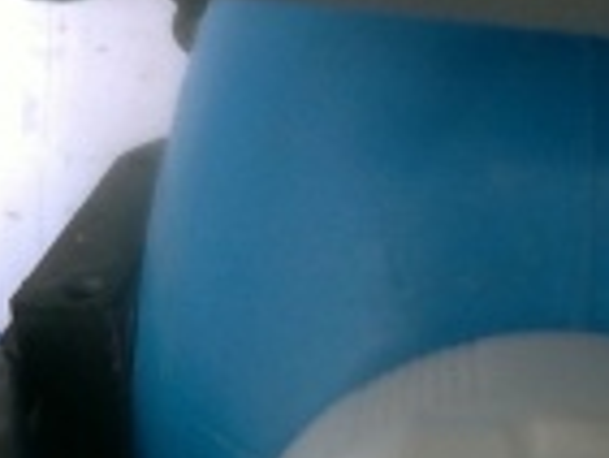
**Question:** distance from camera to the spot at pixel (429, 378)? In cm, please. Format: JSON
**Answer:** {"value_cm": 6}

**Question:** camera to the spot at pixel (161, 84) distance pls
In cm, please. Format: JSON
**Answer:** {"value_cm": 37}

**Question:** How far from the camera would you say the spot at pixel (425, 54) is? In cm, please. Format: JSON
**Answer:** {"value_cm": 7}

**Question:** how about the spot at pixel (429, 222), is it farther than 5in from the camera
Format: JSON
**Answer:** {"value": false}

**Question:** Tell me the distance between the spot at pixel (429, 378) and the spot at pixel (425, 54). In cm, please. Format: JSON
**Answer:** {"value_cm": 2}

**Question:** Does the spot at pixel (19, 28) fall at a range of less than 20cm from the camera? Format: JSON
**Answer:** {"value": false}

